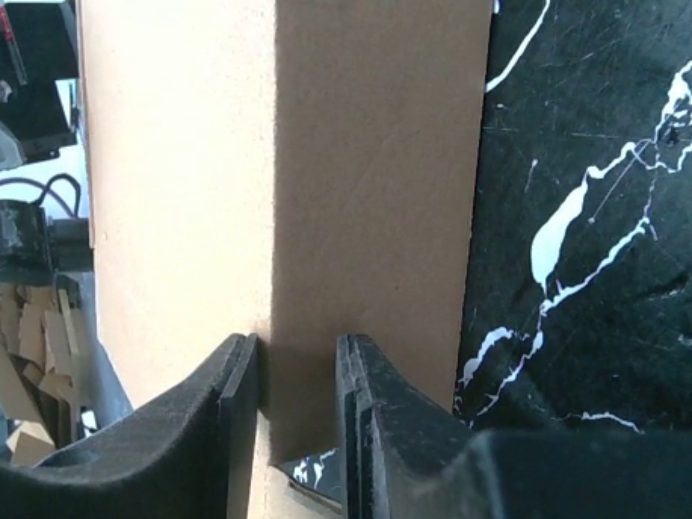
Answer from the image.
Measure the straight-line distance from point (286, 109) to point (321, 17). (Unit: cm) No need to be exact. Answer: about 2 centimetres
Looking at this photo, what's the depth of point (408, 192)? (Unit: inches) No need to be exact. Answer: about 6 inches
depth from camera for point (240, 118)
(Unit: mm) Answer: about 141 millimetres
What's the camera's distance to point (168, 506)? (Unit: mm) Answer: about 60 millimetres
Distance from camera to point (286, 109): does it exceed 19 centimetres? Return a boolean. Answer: false
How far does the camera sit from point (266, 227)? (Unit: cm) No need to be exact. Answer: about 13 centimetres
